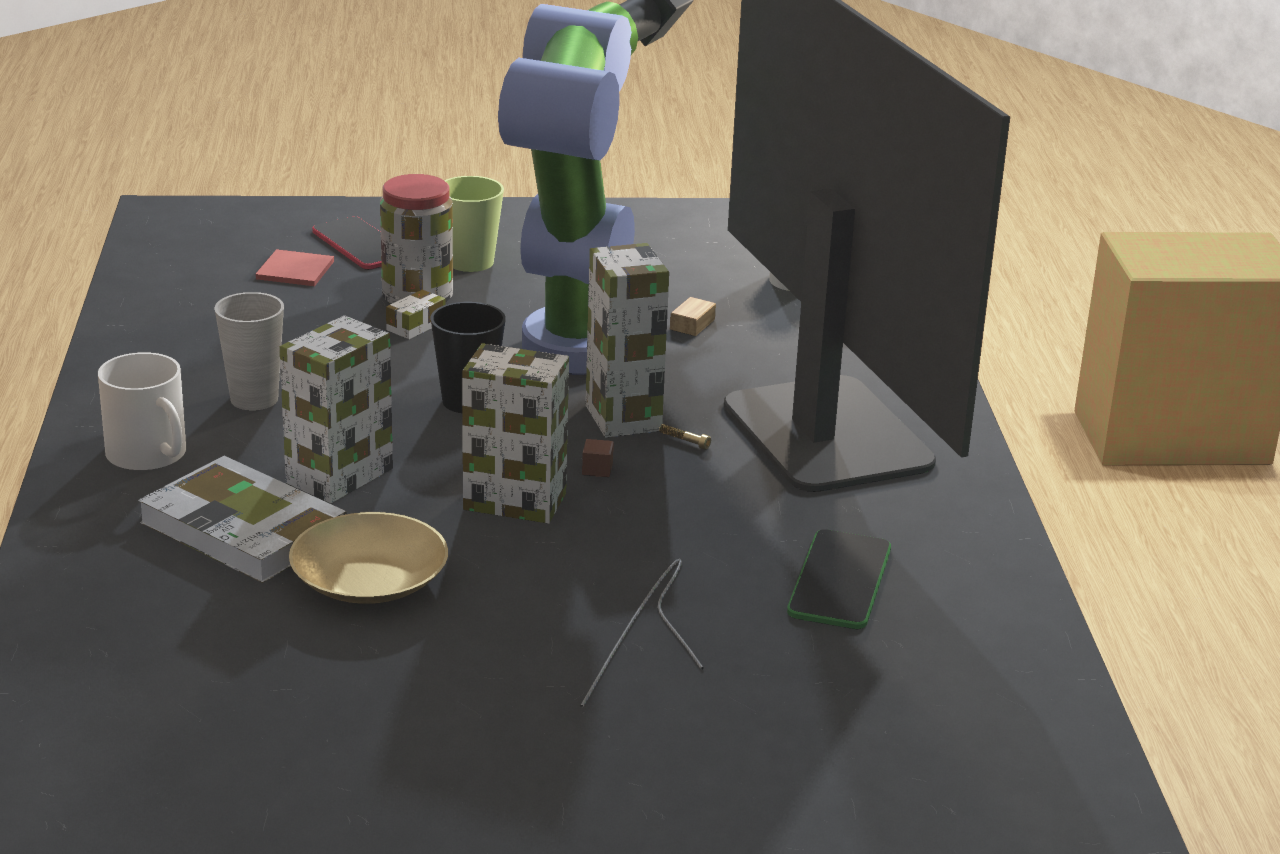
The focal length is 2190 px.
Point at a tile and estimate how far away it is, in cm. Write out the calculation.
Position in the image: (295, 267)
Edge pixels: (264, 264), (325, 271)
Size in the image = √((325 − 264)² + (271 − 264)²) = 61 px
Physical size ≈ 7.7 cm
Depth = focal length × physical size / size in the image = 2190 × 7.7 / 61 = 276.4 cm
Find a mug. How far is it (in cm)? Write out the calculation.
Position in the image: (142, 410)
Edge pixels: (137, 353), (146, 469)
Size in the image = √((146 − 137)² + (469 − 353)²) = 116 px
Physical size ≈ 12.6 cm
Depth = focal length × physical size / size in the image = 2190 × 12.6 / 116 = 237.9 cm
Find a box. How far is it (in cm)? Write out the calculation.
Position in the image: (626, 339)
Edge pixels: (624, 434), (629, 244)
Size in the image = √((629 − 624)² + (434 − 244)²) = 190 px
Physical size ≈ 20.6 cm
Depth = focal length × physical size / size in the image = 2190 × 20.6 / 190 = 237.4 cm
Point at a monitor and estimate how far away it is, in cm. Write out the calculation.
Position in the image: (862, 236)
Edge pixels: (849, 485), (877, 25)
Size in the image = √((877 − 849)² + (485 − 25)²) = 461 px
Physical size ≈ 48.1 cm
Depth = focal length × physical size / size in the image = 2190 × 48.1 / 461 = 228.5 cm
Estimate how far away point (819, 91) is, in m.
2.28
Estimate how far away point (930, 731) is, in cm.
193.2
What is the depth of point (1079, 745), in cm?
192.2
